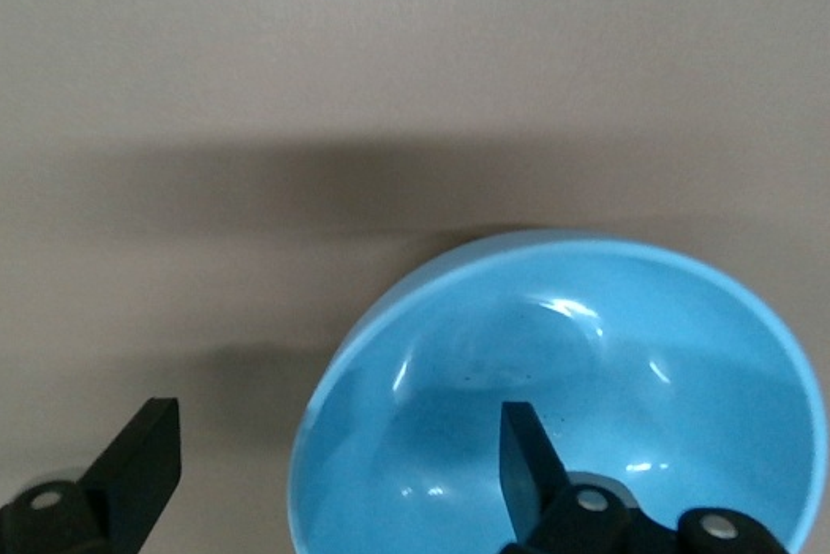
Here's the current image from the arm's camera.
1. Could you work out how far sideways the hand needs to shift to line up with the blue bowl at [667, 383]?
Should be 0.094 metres to the right.
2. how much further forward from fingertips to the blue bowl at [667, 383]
I'd say 0.014 metres.
